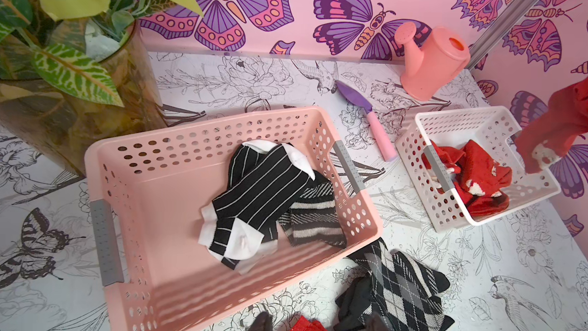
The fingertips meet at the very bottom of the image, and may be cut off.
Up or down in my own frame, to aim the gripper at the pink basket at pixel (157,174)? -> down
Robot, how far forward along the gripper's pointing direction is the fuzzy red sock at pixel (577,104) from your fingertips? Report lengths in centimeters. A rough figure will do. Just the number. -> 25
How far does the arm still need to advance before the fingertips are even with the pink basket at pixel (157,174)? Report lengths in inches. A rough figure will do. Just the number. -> 9
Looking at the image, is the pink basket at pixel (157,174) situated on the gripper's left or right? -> left
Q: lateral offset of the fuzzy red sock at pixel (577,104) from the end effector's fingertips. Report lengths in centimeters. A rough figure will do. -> right by 33
